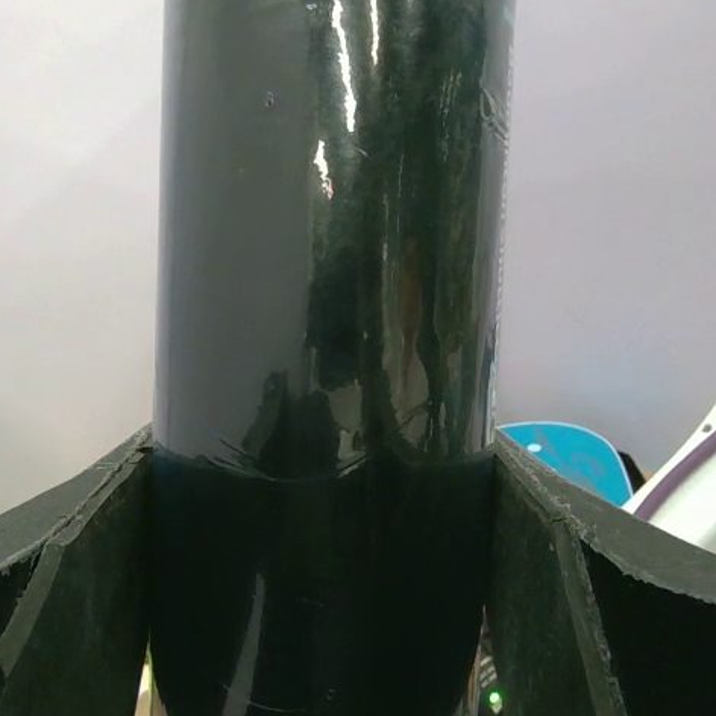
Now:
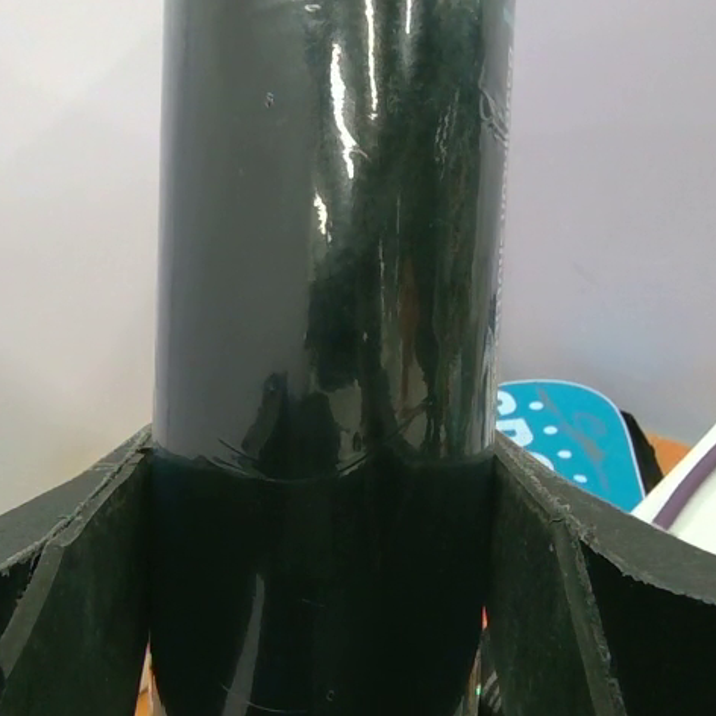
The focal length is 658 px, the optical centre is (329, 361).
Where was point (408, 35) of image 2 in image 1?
moved
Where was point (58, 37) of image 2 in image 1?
[63, 106]
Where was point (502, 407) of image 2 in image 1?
hidden
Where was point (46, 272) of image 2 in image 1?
[50, 328]
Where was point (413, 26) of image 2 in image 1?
moved
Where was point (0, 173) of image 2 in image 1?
[7, 235]
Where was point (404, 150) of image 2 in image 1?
moved
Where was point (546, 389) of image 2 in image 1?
[544, 431]
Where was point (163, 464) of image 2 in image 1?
on the gripper
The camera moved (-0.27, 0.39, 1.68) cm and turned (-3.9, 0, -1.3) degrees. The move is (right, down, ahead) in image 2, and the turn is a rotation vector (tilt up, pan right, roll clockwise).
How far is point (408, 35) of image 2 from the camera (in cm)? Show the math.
In image 1: it moved, so can't triangulate
Estimated depth ≈ 9.4 cm
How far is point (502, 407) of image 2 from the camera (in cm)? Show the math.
In image 1: hidden, so can't triangulate
Estimated depth ≈ 103.7 cm
